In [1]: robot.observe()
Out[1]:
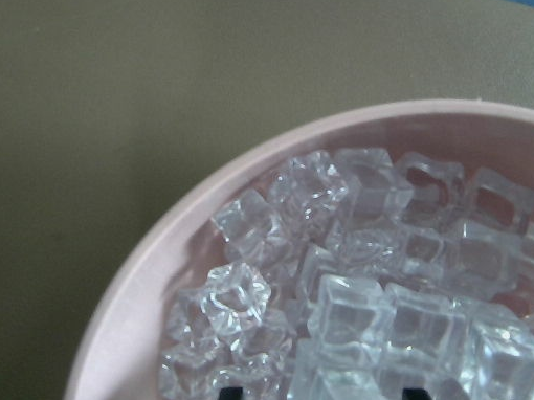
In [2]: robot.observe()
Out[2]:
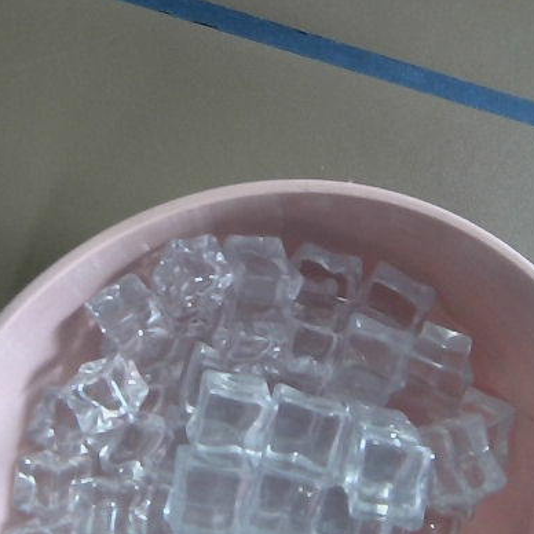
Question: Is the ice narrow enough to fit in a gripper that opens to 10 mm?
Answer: no

